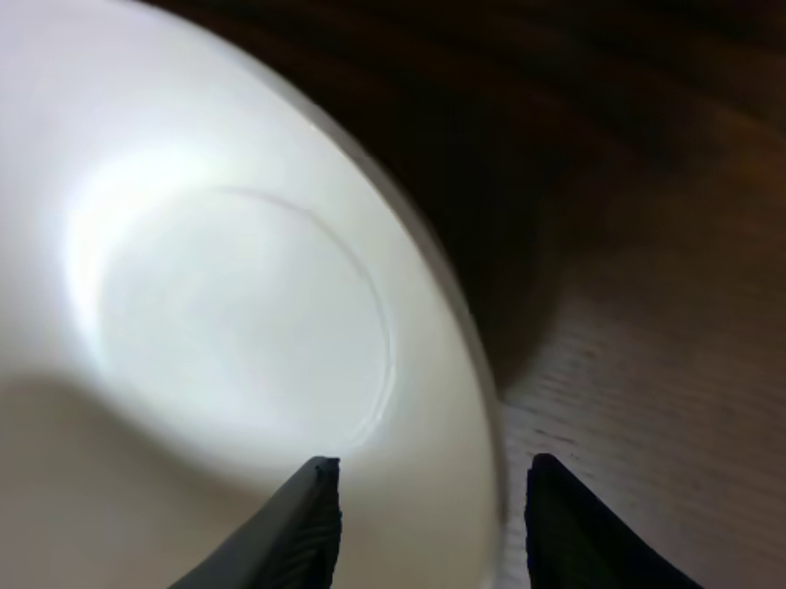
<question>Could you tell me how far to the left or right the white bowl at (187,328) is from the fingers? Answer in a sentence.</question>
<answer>The arm's lateral step to align the jaws with the white bowl at (187,328) is 75 mm left.</answer>
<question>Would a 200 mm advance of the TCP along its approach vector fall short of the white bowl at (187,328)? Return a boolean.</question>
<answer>False</answer>
